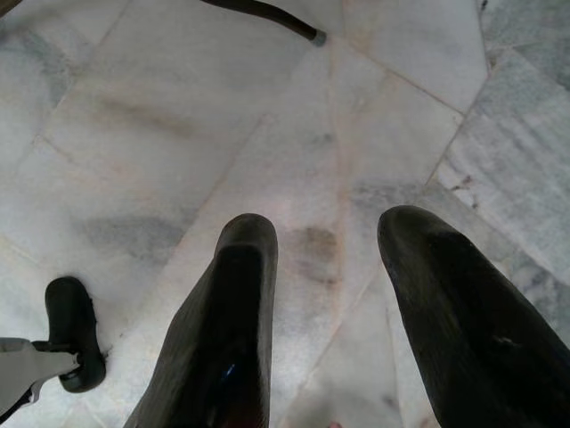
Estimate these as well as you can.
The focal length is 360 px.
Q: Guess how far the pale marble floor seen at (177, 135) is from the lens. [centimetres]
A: Depth: 62.6 cm.
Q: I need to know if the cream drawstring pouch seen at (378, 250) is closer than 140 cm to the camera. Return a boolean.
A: I don't see the cream drawstring pouch anywhere in the frame.
